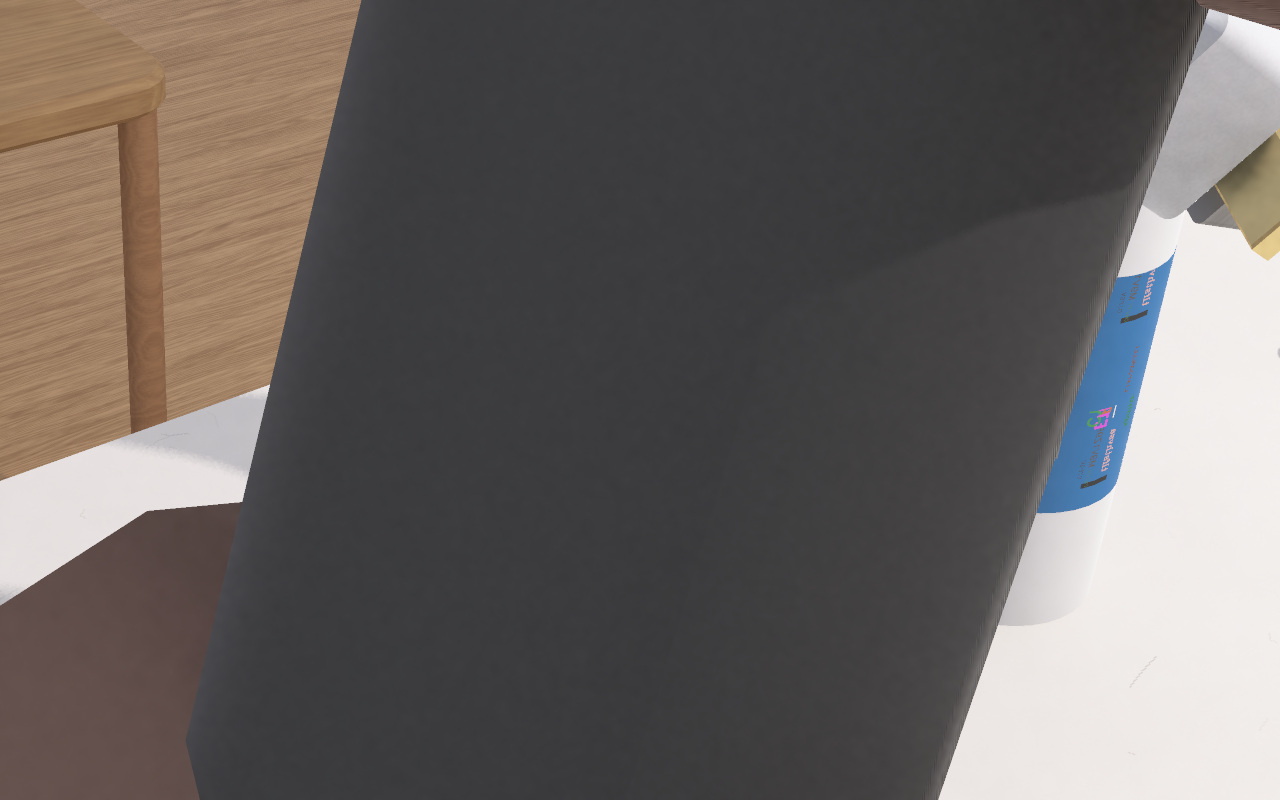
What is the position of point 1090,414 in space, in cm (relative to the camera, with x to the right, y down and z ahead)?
(12.2, 0.4, 59.3)

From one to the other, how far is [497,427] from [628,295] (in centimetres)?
1.6

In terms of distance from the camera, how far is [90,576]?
229 millimetres

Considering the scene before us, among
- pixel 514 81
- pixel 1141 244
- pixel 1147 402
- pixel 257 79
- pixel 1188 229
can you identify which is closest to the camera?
pixel 514 81

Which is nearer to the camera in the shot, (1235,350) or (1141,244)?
(1141,244)

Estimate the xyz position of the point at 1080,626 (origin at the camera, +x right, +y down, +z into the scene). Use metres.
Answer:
(0.127, 0.065, 0.632)

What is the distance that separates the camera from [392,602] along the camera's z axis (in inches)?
7.34

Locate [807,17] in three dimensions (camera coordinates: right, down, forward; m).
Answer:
(0.013, -0.029, 0.167)

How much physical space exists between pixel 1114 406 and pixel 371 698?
17.14 inches

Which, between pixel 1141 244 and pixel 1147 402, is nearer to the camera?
pixel 1141 244

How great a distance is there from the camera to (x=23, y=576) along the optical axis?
23.96 inches

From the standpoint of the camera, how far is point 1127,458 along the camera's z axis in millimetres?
709

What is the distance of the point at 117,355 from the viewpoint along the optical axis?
2.09m

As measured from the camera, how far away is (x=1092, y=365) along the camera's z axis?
0.58 m

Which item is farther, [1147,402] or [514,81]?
[1147,402]

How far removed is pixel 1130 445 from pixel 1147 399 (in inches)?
1.24

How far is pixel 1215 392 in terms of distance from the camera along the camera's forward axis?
2.458 ft

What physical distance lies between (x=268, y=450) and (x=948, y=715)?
0.218 feet

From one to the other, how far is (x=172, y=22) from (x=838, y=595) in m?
2.68

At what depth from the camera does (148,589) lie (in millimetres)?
228

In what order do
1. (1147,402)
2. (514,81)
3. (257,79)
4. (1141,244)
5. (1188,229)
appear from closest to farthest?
(514,81) < (1141,244) < (1147,402) < (1188,229) < (257,79)

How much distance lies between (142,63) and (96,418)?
52.1 cm

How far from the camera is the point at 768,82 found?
168 mm
